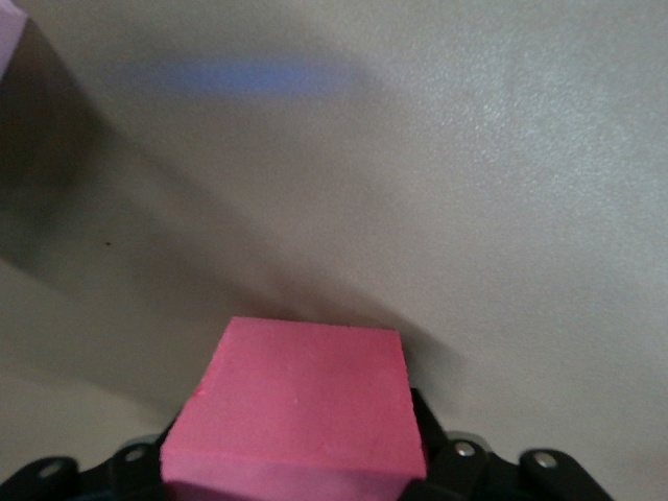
Q: What distance separates the crimson cube near x=296, y=413 from the camera?
A: 0.099 m
